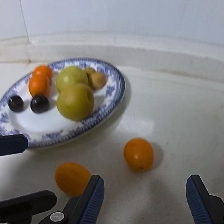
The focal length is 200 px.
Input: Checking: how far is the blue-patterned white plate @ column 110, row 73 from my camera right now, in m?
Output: roughly 0.322 meters
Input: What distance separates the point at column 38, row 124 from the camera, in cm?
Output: roughly 26.5 centimeters
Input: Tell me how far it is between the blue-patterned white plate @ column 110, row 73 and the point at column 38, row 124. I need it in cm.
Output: roughly 14.1 centimeters
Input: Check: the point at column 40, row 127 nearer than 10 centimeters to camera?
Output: no
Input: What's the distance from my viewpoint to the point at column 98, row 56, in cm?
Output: roughly 36.5 centimeters
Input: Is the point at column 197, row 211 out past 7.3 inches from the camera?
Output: no
